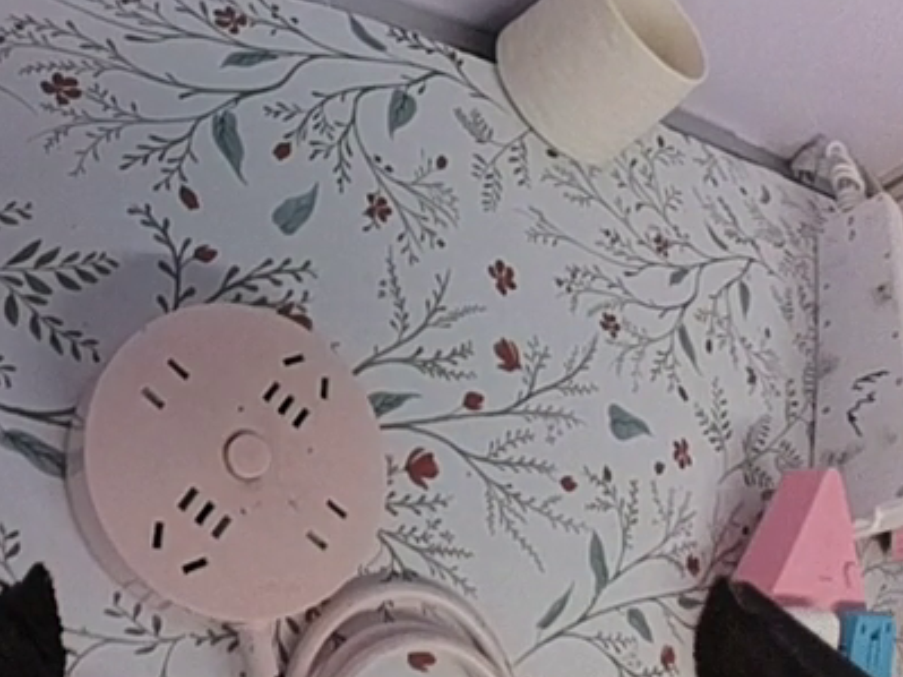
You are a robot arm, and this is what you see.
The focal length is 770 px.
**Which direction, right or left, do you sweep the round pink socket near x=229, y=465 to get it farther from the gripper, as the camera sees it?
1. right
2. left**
2. left

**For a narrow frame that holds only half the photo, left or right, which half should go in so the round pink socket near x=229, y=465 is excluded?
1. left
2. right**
2. right

